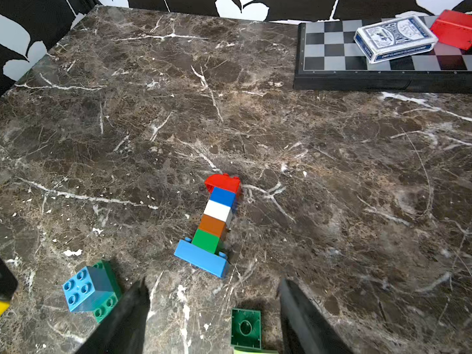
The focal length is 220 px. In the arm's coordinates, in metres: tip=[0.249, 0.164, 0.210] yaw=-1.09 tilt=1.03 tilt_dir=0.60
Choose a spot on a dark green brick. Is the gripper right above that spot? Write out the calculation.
Dark green brick: pixel (245, 328)
Where the gripper would land: (243, 303)
Gap right in the image ~ 0.003 m
Gap up in the image ~ -0.023 m
Image right, in the arm's axes = (cos(yaw), sin(yaw)) = (cos(-1.09), sin(-1.09)) = (0.462, -0.887)
Image up, in the arm's axes = (-sin(yaw), cos(yaw)) = (0.887, 0.462)
Move = gap right * image right + gap up * image up = 0.003 * (0.462, -0.887) + (-0.023) * (0.887, 0.462) = (-0.019, -0.013) m
Target = tip + move = (0.249, 0.164) + (-0.019, -0.013) = (0.230, 0.151) m
Length of the move = sqrt((-0.019)**2 + (-0.013)**2) = 0.023 m
Lined up (within 0.02 m)? 0.023 >= 0.02, so no
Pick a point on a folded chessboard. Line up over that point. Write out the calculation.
Folded chessboard: pixel (327, 52)
Where the gripper would land: (243, 303)
Gap right in the image ~ 0.175 m
Gap up in the image ~ 0.354 m
Image right, in the arm's axes = (cos(yaw), sin(yaw)) = (cos(-1.09), sin(-1.09)) = (0.462, -0.887)
Image up, in the arm's axes = (-sin(yaw), cos(yaw)) = (0.887, 0.462)
Move = gap right * image right + gap up * image up = 0.175 * (0.462, -0.887) + 0.354 * (0.887, 0.462) = (0.395, 0.008) m
Target = tip + move = (0.249, 0.164) + (0.395, 0.008) = (0.644, 0.172) m
Length of the move = sqrt(0.395**2 + 0.008**2) = 0.395 m
Lined up already (within 0.02 m)? 0.395 >= 0.02, so no
